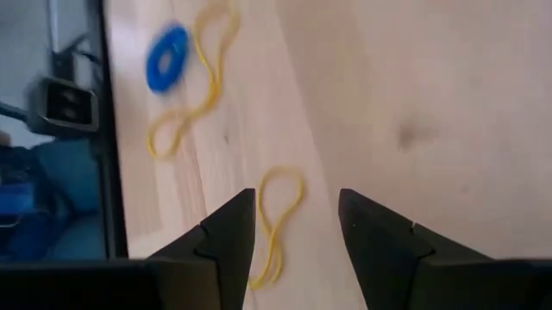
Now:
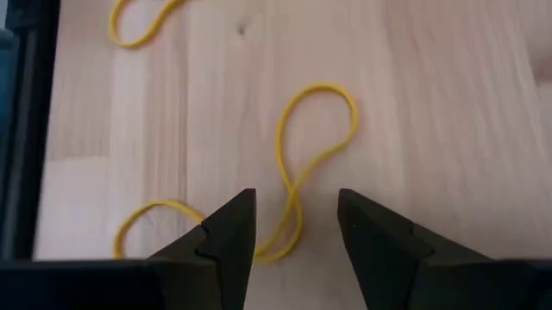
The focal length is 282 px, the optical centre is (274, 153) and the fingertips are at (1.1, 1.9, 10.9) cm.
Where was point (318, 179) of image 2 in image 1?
[286, 228]
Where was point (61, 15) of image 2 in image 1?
[119, 144]
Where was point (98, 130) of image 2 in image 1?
[154, 216]
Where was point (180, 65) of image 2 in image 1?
[194, 166]
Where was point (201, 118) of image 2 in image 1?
[212, 200]
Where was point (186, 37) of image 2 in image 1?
[194, 147]
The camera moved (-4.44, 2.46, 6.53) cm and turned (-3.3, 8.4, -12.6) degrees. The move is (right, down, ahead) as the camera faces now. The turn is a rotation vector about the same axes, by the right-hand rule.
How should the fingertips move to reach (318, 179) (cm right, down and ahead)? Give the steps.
Same point in image 1: (286, 228)
Lens distortion: small
Corrected for the turn = (286, 228) rotated by (3.3, -8.4, 12.6) degrees = (230, 208)
Parallax in x = 230 − 318 = -88 px
Pixels from centre = 230 − 274 = -44 px
Depth = (focal length × move right − pixels from centre × move ahead) ÷ parallax = (282 × (-4.44) − (-44) × 6.53) ÷ (-88) = (-1252.08 − (-287.32)) ÷ (-88) = -964.76 ÷ (-88) = 11.0 cm
Right of the camera = (x − centre x) × depth ÷ focal length = (318 − 274) × 11.0 ÷ 282 = 1.7 cm
Down from the camera = (y − centre y) × depth ÷ focal length = (179 − 153) × 11.0 ÷ 282 = 1.0 cm
Offset = (right, down, depth) − fingertips = (1.7, 1.0, 11.0) − (1.1, 1.9, 10.9) = (0.6, -0.9, 0.1) cm
Would the fingertips close on that exact spot? yes
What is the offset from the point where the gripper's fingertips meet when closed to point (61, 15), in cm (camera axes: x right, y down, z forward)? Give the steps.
Same point in image 1: (119, 144)
Lens distortion: small
Corrected for the turn = (119, 144) rotated by (3.3, -8.4, 12.6) degrees = (67, 84)
Parallax in y = 84 − 15 = 69 px
Pixels from centre = 84 − 153 = -69 px
Depth = (focal length × move down − pixels from centre × move ahead) ÷ parallax = (282 × 2.46 − (-69) × 6.53) ÷ 69 = (693.72 − (-450.57)) ÷ 69 = 1144.29 ÷ 69 = 16.6 cm
Right of the camera ≈ -12.7 cm
Down from the camera ≈ -8.2 cm
Offset = (right, down, depth) − fingertips = (-12.7, -8.2, 16.6) − (1.1, 1.9, 10.9) = (-13.8, -10.1, 5.7) cm
Would the fingertips close on that exact spot? no
